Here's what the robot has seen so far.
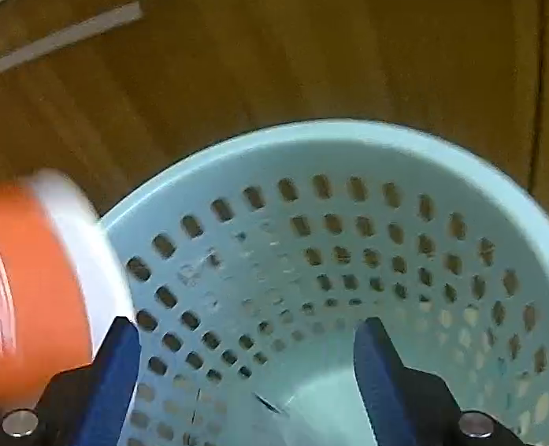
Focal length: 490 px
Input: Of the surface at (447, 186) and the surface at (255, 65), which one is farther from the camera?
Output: surface at (255, 65)
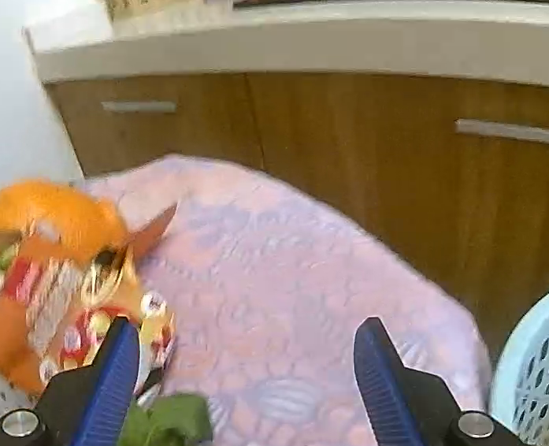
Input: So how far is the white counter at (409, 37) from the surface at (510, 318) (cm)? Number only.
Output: 31.5
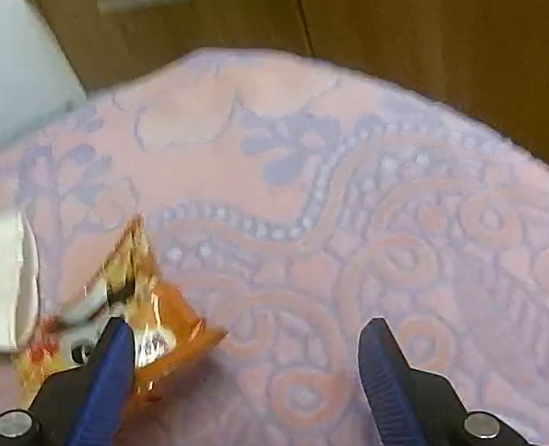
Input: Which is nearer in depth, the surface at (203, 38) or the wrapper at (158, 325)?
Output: wrapper at (158, 325)
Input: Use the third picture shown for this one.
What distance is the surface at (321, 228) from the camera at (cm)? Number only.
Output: 19.1
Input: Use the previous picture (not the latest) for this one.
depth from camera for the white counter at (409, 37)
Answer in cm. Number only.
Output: 36.5
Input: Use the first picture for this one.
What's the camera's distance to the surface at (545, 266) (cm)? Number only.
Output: 16.7
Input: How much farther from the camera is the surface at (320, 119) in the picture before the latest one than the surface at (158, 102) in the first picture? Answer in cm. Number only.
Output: 14.5
